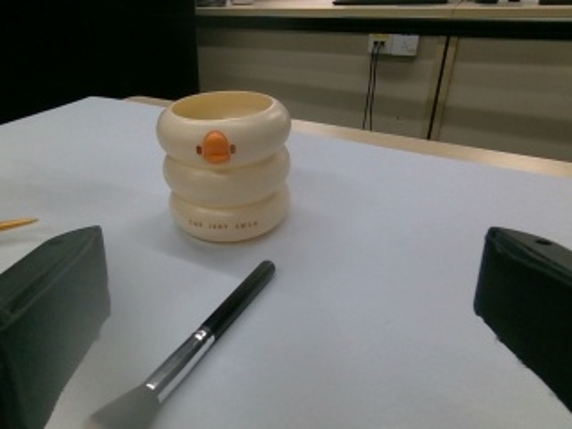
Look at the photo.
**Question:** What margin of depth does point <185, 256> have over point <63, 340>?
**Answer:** 225 millimetres

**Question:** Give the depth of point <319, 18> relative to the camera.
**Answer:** 1152 millimetres

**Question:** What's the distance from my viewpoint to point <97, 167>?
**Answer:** 432 millimetres

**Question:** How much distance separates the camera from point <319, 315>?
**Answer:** 243 millimetres

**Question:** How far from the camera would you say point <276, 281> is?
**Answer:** 270 millimetres

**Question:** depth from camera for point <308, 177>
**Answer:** 406 millimetres

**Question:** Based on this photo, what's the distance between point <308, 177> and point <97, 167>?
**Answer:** 242 millimetres

